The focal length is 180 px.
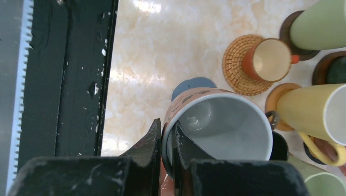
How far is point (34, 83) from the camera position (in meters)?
0.27

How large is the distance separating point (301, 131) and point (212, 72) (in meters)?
0.17

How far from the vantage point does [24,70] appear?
0.891ft

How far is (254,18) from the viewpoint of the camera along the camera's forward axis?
0.31 metres

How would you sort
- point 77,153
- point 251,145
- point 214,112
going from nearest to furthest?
point 251,145 < point 214,112 < point 77,153

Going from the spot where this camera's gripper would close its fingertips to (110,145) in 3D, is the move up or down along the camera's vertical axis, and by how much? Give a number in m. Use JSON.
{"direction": "down", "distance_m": 0.057}

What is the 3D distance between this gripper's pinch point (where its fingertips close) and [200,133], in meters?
0.06

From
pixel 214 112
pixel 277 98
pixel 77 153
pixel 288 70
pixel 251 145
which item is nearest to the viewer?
pixel 251 145

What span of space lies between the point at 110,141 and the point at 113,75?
111 mm

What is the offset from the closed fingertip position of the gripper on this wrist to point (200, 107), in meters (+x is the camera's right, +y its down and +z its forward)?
(0.034, -0.011, 0.046)

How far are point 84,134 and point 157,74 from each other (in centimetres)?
15.7

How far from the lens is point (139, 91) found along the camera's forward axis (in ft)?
0.98

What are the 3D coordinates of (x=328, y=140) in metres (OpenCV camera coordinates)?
(0.202, 0.053, 0.227)

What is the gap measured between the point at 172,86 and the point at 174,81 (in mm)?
11

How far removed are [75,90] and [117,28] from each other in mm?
122

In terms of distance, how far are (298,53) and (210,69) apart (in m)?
0.17

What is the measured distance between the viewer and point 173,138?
4.04 inches

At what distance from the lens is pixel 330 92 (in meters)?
0.22

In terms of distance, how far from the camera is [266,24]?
316mm

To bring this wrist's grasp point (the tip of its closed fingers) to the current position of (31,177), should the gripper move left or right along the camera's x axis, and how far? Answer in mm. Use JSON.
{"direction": "left", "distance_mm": 21}

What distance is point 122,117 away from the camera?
29.8cm

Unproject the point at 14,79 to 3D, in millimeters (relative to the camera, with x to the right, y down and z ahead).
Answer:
(-248, -31, 273)

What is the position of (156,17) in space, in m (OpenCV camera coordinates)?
(-0.028, -0.137, 0.295)

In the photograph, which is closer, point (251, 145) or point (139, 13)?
point (251, 145)

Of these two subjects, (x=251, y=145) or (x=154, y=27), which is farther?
(x=154, y=27)

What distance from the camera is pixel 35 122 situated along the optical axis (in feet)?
0.91

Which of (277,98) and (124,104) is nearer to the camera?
(124,104)
